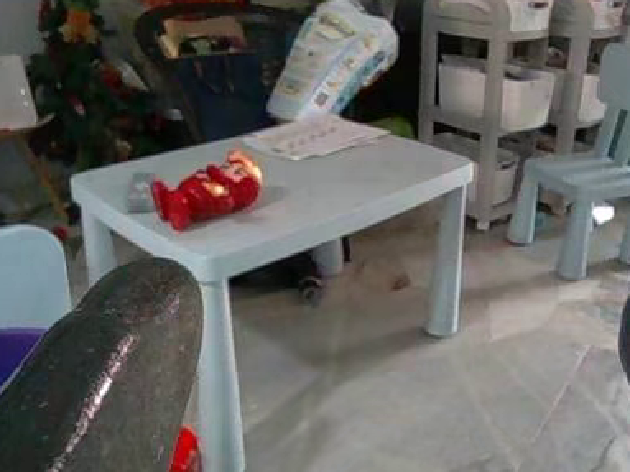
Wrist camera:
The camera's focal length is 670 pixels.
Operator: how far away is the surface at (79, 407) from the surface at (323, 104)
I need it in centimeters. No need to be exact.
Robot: Close to 173 cm.
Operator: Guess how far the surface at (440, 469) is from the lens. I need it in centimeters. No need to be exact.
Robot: Approximately 124 cm.
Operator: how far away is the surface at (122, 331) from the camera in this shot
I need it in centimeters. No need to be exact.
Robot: About 8 cm.
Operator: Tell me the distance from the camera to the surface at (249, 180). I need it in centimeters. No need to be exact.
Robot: About 116 cm from the camera.
